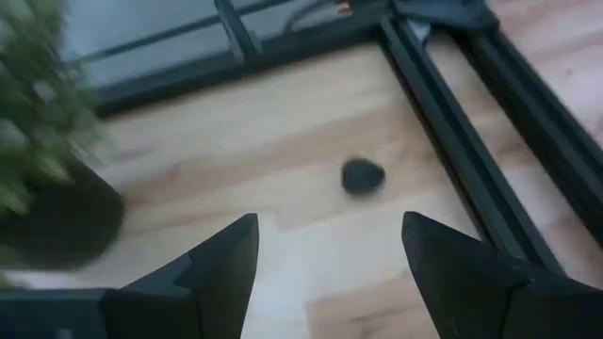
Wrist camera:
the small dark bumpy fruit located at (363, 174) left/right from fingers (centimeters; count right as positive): 2.7
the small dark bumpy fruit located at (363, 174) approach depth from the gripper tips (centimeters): 8.2
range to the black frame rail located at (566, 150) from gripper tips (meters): 0.154
